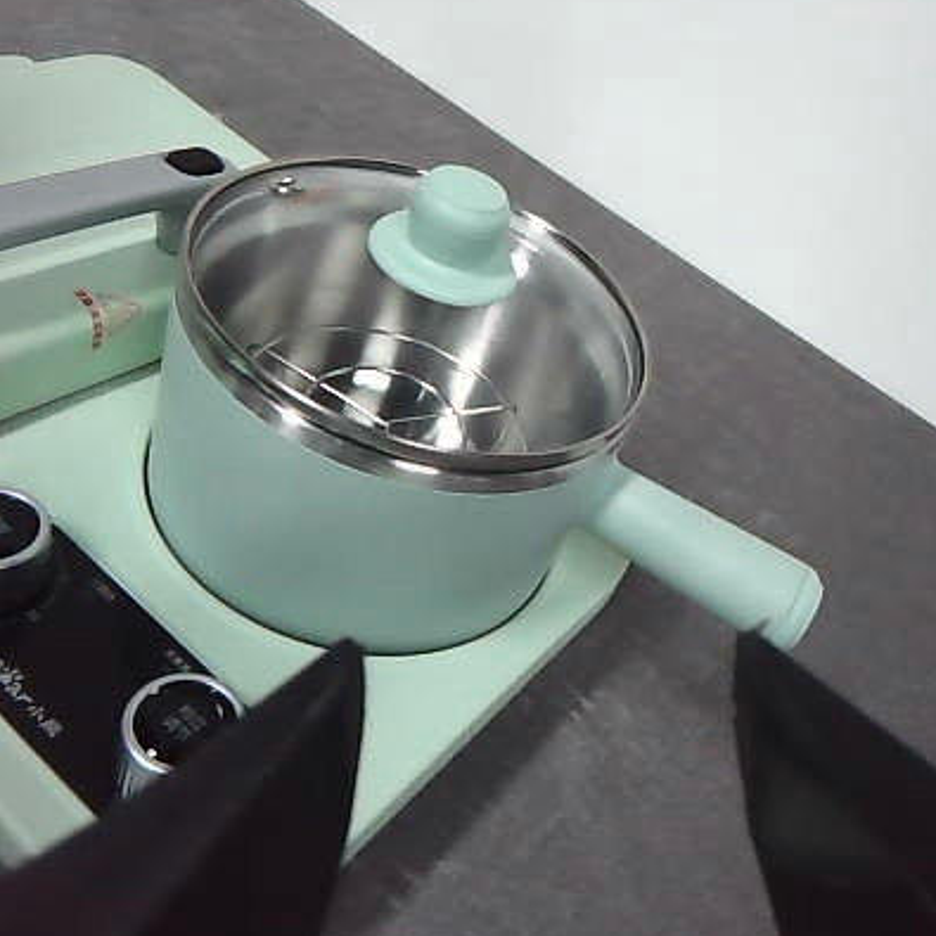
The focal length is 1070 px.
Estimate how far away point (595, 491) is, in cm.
34.5
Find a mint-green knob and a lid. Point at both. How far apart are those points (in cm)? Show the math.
Mint-green knob: pixel (441, 247), depth ≈ 32.7 cm
Lid: pixel (404, 313), depth ≈ 39.4 cm
Offset in the image plane ≈ 2.5 cm
Depth offset = 39.4 - 32.7 = 6.7 cm
Total distance = sqrt(offset in the image plane^2 + depth offset^2) = sqrt(2.5^2 + 6.7^2) = 7.2 cm
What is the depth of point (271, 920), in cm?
9.2
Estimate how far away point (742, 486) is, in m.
0.583
